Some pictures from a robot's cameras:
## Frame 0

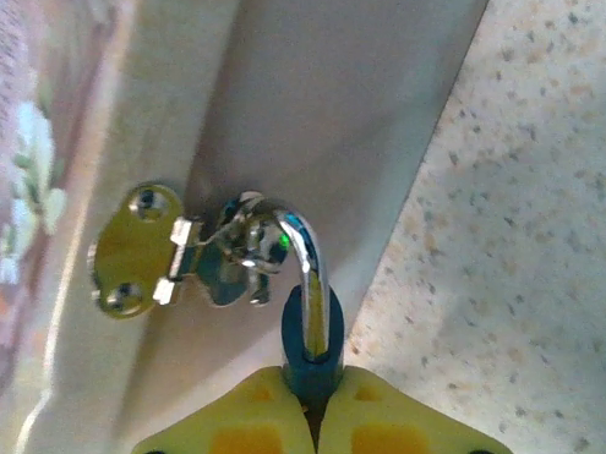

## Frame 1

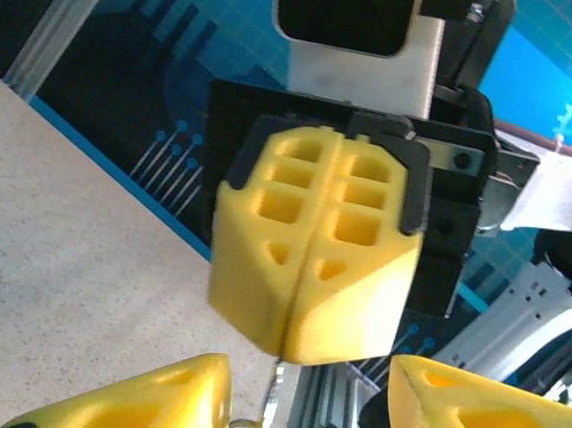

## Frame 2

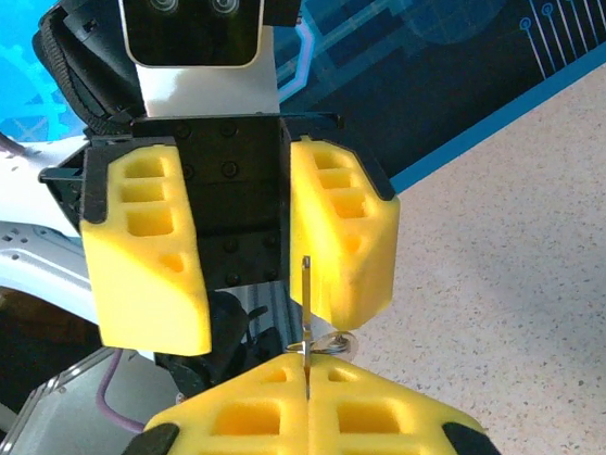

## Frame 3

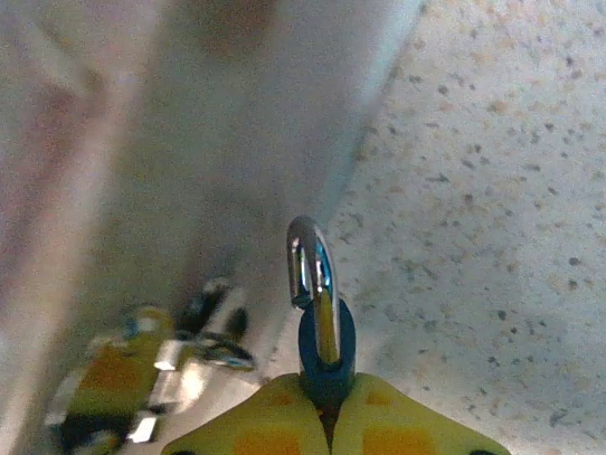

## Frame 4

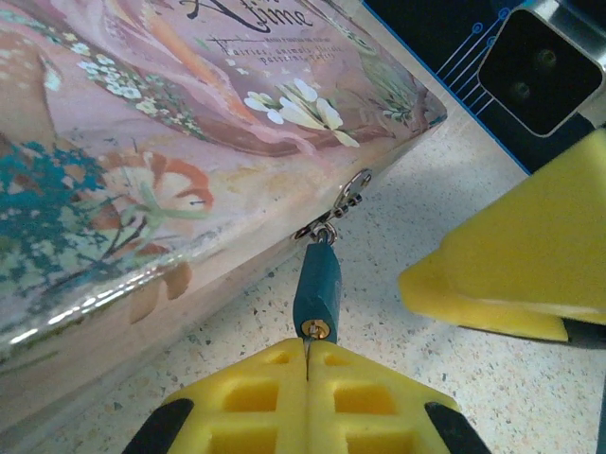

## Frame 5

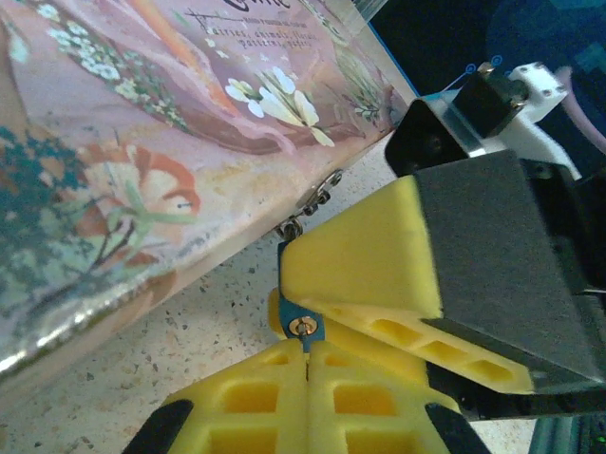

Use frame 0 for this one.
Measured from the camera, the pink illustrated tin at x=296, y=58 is 79 mm away.
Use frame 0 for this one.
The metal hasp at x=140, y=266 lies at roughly 69 mm from the camera.
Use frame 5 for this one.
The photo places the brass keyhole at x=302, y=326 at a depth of 110 mm.
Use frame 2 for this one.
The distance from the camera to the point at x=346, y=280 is 99 mm.
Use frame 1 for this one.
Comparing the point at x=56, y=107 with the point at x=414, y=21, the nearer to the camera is the point at x=414, y=21.
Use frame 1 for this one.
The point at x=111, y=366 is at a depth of 452 mm.
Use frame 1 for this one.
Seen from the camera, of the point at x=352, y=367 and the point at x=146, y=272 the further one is the point at x=352, y=367.
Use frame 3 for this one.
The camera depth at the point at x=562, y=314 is 102 mm.
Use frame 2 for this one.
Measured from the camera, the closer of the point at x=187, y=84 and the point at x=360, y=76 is the point at x=187, y=84.
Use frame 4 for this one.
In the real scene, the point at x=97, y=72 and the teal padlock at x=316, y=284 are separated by 70 mm, point to point.
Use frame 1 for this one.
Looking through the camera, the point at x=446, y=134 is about 159 mm away.
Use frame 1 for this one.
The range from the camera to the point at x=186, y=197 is 839 mm.
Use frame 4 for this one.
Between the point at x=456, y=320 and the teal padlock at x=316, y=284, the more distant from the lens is the point at x=456, y=320.
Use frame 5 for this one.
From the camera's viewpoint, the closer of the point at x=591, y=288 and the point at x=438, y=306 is the point at x=438, y=306.
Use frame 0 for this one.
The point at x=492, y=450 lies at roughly 63 mm from the camera.
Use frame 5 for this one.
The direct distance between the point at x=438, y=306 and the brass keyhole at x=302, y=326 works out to 50 mm.
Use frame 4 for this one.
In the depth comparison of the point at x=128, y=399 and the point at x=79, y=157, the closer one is the point at x=79, y=157.
